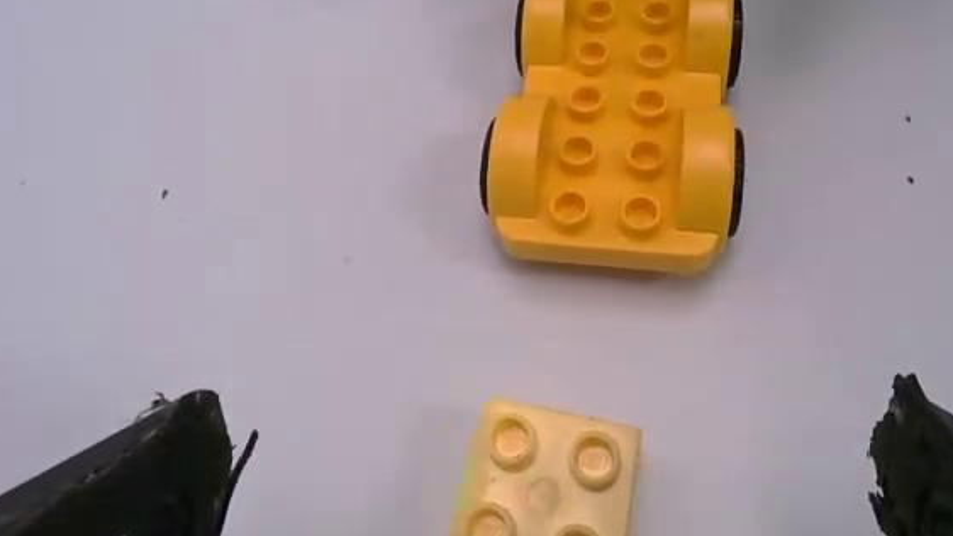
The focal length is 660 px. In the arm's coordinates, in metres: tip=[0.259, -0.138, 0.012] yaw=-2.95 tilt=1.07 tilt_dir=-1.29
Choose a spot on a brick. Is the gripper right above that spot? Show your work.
Brick: pixel (543, 502)
Where the gripper would land: (577, 481)
Offset right in the picture ≈ -0.007 m
Offset up in the picture ≈ -0.004 m
Picture right, in the arm's axes = (cos(yaw), sin(yaw)) = (cos(-2.95), sin(-2.95)) = (-0.982, -0.190)
Picture up, in the arm's axes = (-sin(yaw), cos(yaw)) = (0.190, -0.982)
Move = offset right × picture right + offset up × picture up = -0.007 × (-0.982, -0.190) + (-0.004) × (0.190, -0.982) = (0.006, 0.005) m
Target = tip + move = (0.259, -0.138) + (0.006, 0.005) = (0.265, -0.133) m
Distance to move = √(0.006² + 0.005²) = 0.008 m
Lined up (within 0.02 m)? 0.008 < 0.02, so yes
